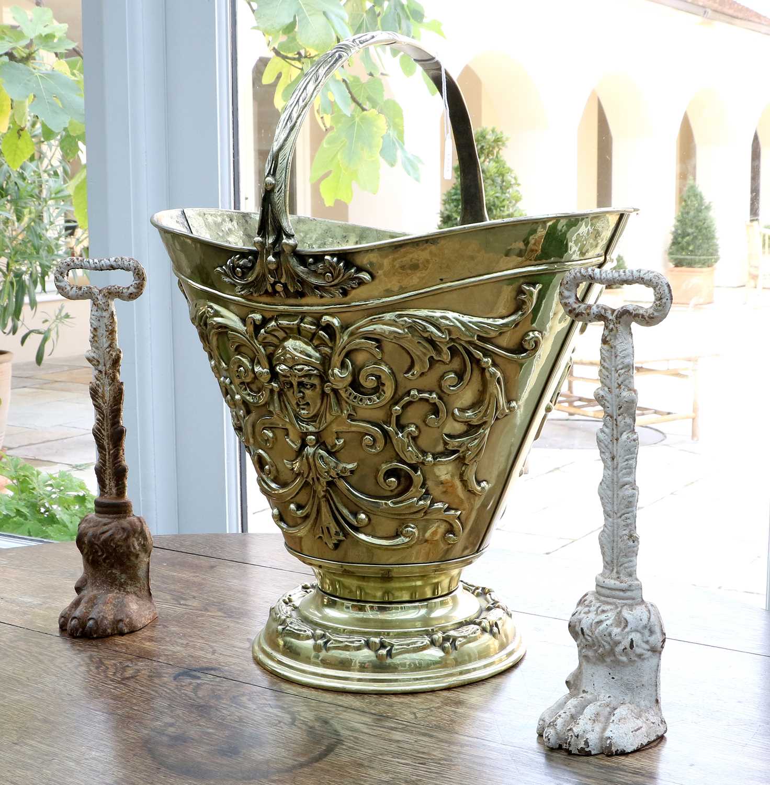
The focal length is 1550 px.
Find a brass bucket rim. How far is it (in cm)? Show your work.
Pixel: (365, 246)
Endpoints: (158, 227), (636, 211)
Span in the image = √((636 - 158)² + (227 - 211)²) = 478 px
Physical span ≈ 39.4 cm
Distance = focal length · physical span / span in the image = 1550 · 39.4 / 478 = 127.8 cm
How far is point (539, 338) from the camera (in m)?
1.291
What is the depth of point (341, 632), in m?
1.390
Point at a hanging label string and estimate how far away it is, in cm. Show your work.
Pixel: (446, 130)
Endpoints: (442, 64), (448, 179)
Span in the image = √((448 - 442)² + (179 - 64)²) = 115 px
Physical span ≈ 11.0 cm
Distance = focal length · physical span / span in the image = 1550 · 11.0 / 115 = 148.3 cm
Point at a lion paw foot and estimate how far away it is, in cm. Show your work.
Pixel: (599, 725)
Endpoints: (538, 724), (665, 727)
Span in the image = √((665 - 538)² + (727 - 724)²) = 127 px
Physical span ≈ 10.2 cm
Distance = focal length · physical span / span in the image = 1550 · 10.2 / 127 = 124.5 cm
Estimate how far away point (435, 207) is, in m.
2.263
